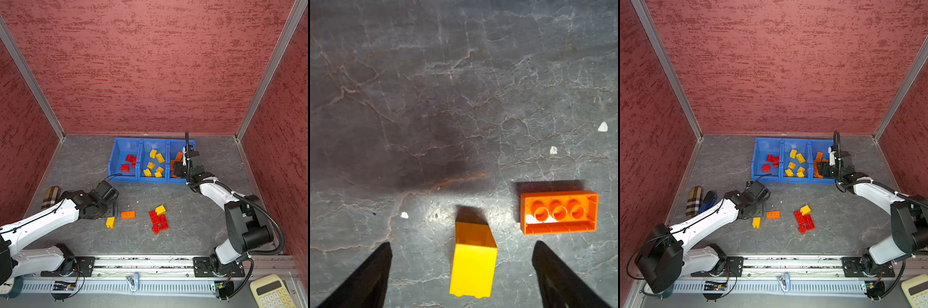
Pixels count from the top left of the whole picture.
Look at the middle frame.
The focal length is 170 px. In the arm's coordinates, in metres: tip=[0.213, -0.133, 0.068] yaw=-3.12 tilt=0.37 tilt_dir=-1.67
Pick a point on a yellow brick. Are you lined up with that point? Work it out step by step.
Yellow brick: at (473, 269)
Where the gripper would land: (457, 205)
Gap right in the picture ≈ 0.011 m
Gap up in the picture ≈ -0.034 m
Picture right, in the arm's axes = (cos(yaw), sin(yaw)) = (cos(-3.12), sin(-3.12)) = (-1.000, -0.022)
Picture up, in the arm's axes = (-sin(yaw), cos(yaw)) = (0.022, -1.000)
Move = gap right × picture right + gap up × picture up = 0.011 × (-1.000, -0.022) + (-0.034) × (0.022, -1.000) = (-0.012, 0.034) m
Goal = tip + move = (0.213, -0.133) + (-0.012, 0.034) = (0.201, -0.099) m
Length of the move = √((-0.012)² + 0.034²) = 0.036 m
Lined up (within 0.02 m)? 0.036 ≥ 0.02, so no
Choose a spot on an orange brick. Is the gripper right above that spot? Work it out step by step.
Orange brick: at (560, 212)
Where the gripper would land: (457, 205)
Gap right in the picture ≈ 0.090 m
Gap up in the picture ≈ -0.005 m
Picture right, in the arm's axes = (cos(yaw), sin(yaw)) = (cos(-3.12), sin(-3.12)) = (-1.000, -0.022)
Picture up, in the arm's axes = (-sin(yaw), cos(yaw)) = (0.022, -1.000)
Move = gap right × picture right + gap up × picture up = 0.090 × (-1.000, -0.022) + (-0.005) × (0.022, -1.000) = (-0.090, 0.003) m
Goal = tip + move = (0.213, -0.133) + (-0.090, 0.003) = (0.123, -0.130) m
Length of the move = √((-0.090)² + 0.003²) = 0.090 m
Lined up (within 0.02 m)? 0.090 ≥ 0.02, so no
